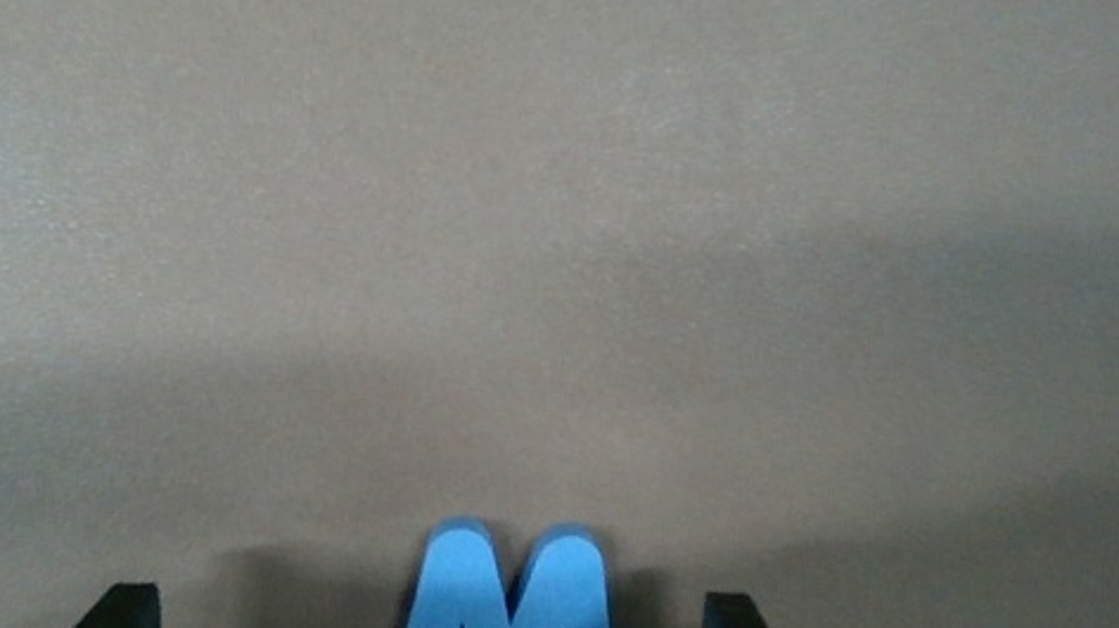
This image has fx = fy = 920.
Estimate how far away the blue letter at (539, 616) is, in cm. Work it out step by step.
Real span ≈ 3.4 cm
Edge pixels: (414, 611), (608, 619)
Apparent span = √((608 - 414)² + (619 - 611)²) = 194 px
Distance from the camera = focal length · real span / apparent span = 920 · 3.4 / 194 = 16.1 cm
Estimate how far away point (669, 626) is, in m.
0.17
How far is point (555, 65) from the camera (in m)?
0.17
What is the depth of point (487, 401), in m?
0.17
